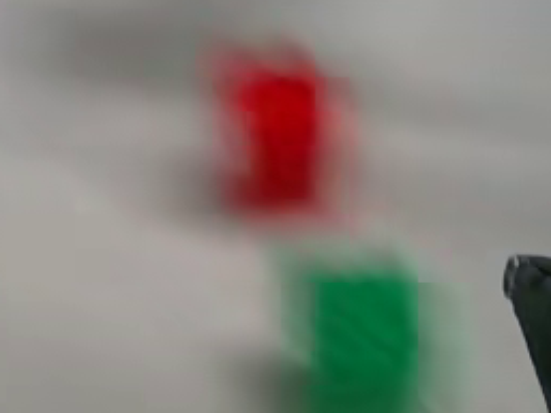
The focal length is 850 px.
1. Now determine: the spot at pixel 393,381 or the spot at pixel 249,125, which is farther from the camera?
The spot at pixel 249,125.
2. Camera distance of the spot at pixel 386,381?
7.3 inches.
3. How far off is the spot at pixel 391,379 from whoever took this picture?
7.3 inches.
